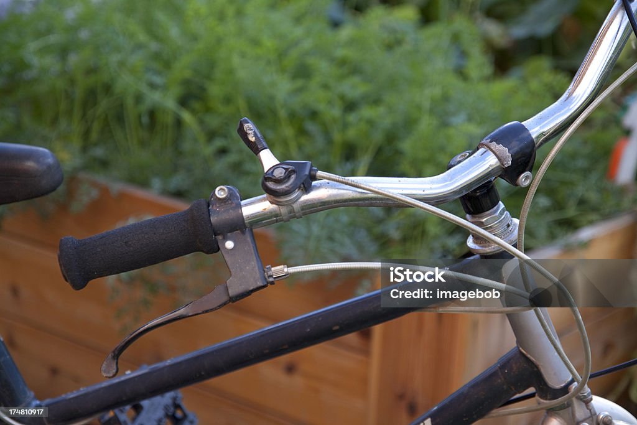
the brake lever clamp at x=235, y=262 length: 6 inches
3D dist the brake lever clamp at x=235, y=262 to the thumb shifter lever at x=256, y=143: 4 inches
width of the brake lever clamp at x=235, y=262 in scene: 3 inches
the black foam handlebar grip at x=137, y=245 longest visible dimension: 5 inches
